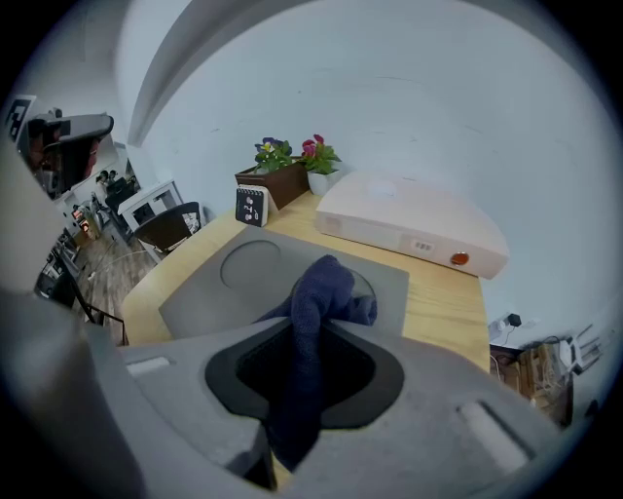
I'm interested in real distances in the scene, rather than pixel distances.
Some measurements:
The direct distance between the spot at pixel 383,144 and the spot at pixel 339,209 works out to 25.9 cm.
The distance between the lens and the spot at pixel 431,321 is 13.8 cm.
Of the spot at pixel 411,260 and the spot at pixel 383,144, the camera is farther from the spot at pixel 383,144.
